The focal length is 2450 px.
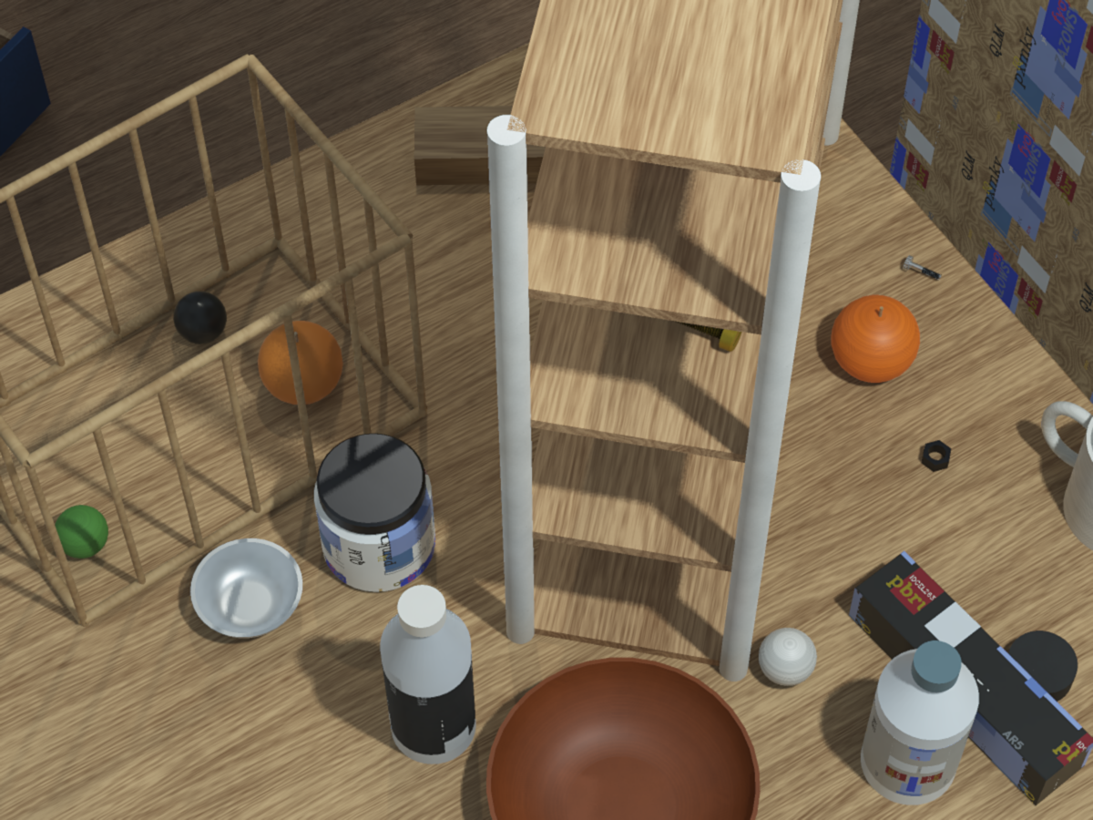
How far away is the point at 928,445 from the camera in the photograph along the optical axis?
5.846ft

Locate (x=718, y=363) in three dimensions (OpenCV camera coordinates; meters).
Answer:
(0.105, -0.028, 1.494)

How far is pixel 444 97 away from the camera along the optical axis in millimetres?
1971

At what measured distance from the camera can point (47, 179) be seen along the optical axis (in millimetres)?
3037

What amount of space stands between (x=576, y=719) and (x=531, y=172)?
0.470m

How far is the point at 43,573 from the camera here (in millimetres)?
1733

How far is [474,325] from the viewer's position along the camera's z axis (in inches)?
72.92

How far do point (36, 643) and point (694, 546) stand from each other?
1.560 ft

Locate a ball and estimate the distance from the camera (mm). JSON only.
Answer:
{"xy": [82, 531], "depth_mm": 1718}

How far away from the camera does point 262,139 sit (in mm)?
1779

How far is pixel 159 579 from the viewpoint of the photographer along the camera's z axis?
5.680 ft

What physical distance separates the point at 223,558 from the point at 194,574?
0.026m

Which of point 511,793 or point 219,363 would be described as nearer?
point 511,793

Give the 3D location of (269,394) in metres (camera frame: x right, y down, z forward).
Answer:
(-0.206, -0.012, 1.820)

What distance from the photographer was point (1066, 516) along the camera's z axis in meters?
1.758

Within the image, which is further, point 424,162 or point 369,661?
point 424,162

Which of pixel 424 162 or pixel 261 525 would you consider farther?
pixel 424 162

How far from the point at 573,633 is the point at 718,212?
42.3 centimetres
